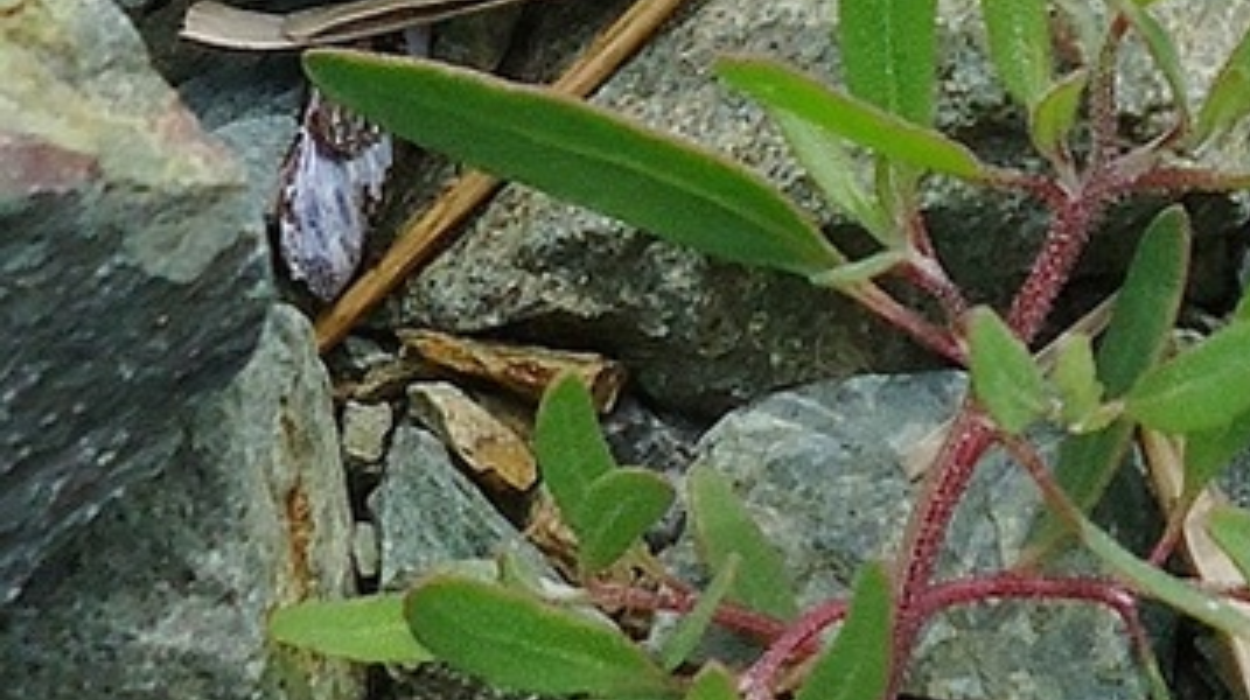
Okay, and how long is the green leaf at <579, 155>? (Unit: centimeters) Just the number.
4.6

